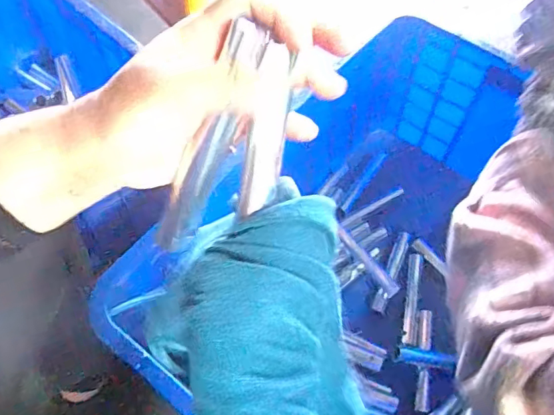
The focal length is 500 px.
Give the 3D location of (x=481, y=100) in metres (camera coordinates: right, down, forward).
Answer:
(0.309, -0.161, 0.757)

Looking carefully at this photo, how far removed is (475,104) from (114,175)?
64.9 centimetres

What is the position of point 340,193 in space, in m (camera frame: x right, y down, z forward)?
(0.107, -0.023, 0.841)

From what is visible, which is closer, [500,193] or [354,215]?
[500,193]

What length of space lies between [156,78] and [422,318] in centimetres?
59.2

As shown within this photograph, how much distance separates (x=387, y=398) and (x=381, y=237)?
0.25 meters

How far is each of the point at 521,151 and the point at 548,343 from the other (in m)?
0.17

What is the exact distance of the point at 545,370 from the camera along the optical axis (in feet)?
1.04

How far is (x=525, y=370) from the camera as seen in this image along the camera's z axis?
324mm

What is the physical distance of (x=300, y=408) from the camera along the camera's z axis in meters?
0.24

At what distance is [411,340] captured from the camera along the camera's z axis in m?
0.70

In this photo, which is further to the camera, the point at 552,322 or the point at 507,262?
the point at 507,262

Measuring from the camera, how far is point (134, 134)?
24.6 cm

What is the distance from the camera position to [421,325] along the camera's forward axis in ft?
2.34

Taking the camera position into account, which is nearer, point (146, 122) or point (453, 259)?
point (146, 122)

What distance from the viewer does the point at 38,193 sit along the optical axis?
0.26 metres

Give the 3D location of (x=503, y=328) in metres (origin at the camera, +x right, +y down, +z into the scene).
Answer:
(0.156, 0.084, 0.346)

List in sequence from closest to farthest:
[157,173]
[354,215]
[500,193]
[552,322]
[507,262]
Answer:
[157,173], [552,322], [507,262], [500,193], [354,215]

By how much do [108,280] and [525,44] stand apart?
0.45m

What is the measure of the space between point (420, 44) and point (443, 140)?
18.7 centimetres

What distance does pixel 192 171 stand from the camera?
281mm

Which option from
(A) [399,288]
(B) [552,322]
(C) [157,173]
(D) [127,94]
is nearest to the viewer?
(D) [127,94]

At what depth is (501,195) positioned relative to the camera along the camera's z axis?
424 millimetres
